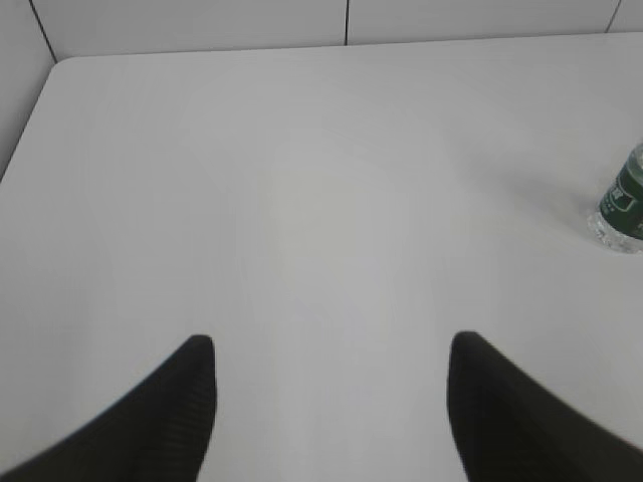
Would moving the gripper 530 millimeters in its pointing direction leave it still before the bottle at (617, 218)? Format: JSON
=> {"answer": false}
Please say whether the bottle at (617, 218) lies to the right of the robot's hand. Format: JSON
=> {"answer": true}
